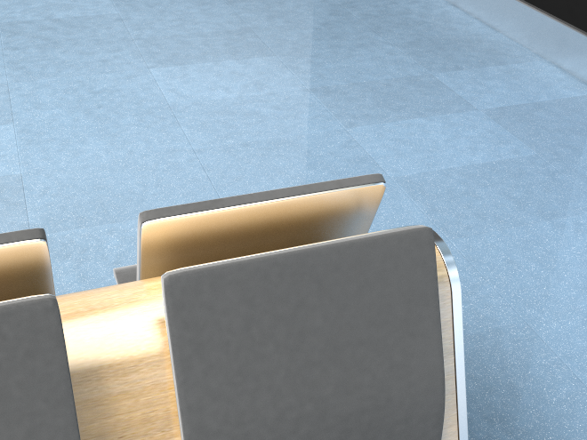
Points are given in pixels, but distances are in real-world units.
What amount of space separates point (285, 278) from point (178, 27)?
151 inches

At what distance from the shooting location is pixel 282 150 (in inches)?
139

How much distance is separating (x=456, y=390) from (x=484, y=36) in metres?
3.74

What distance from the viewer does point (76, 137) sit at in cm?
358

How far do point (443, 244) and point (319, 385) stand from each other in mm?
384

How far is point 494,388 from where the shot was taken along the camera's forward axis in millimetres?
2332

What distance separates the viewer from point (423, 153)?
356cm

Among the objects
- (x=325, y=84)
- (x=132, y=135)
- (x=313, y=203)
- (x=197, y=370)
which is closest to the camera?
(x=197, y=370)

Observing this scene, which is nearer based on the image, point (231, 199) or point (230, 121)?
point (231, 199)

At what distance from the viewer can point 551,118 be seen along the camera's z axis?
391 cm

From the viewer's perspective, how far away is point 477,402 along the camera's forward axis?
2.29 meters

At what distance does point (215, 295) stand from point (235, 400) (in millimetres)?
186

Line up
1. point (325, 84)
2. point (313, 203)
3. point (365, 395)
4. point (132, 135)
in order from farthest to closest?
point (325, 84), point (132, 135), point (313, 203), point (365, 395)

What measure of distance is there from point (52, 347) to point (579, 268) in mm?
2152

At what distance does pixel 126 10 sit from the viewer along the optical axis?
5.11m

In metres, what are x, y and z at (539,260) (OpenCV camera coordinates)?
(0.90, 0.15, 2.89)

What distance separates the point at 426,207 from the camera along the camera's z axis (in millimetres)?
3168

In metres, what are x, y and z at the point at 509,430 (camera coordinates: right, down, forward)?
(0.59, 0.58, 2.20)

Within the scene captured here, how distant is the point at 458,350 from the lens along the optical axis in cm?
156

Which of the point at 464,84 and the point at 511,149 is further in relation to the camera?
the point at 464,84

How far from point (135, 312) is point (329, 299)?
1.09ft

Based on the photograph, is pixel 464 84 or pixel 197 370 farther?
pixel 464 84

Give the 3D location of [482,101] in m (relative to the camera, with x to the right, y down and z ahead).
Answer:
(0.98, -0.61, 4.06)
